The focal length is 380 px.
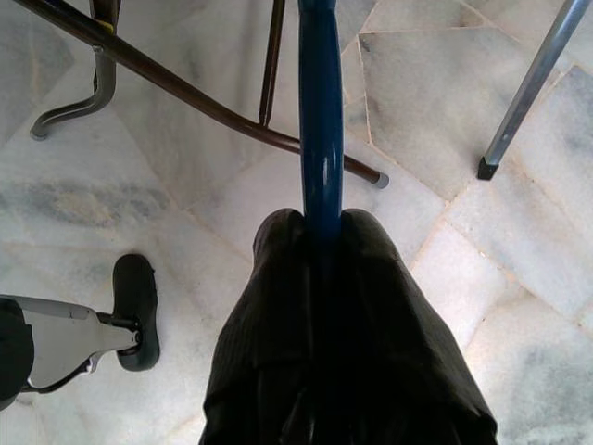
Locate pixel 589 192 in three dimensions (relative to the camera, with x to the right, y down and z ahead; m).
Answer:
(0.487, -0.041, 0.618)

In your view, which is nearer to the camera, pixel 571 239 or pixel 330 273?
pixel 330 273

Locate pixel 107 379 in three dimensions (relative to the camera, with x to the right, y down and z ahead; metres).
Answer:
(-0.320, 0.273, 0.625)

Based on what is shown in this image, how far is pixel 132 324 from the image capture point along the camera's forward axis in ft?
1.79

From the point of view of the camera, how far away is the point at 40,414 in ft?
2.05

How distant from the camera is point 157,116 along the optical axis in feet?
2.10

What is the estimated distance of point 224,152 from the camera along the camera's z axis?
2.088 feet

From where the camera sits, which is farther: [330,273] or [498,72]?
[498,72]

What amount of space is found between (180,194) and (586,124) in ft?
2.27

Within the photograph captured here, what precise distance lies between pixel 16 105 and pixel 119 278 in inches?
14.12

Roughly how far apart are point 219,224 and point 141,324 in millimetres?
196

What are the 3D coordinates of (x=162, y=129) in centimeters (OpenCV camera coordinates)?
(-23.0, -15.1, 64.0)

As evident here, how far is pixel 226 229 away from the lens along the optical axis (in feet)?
2.07

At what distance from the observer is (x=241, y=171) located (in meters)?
0.64

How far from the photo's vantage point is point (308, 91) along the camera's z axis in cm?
8.3

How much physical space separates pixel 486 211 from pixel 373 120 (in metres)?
0.24

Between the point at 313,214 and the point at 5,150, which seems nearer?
the point at 313,214

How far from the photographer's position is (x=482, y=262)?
62.0cm

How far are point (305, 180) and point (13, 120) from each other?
763 millimetres

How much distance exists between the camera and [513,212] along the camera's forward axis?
0.62 m

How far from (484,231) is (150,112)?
0.60m
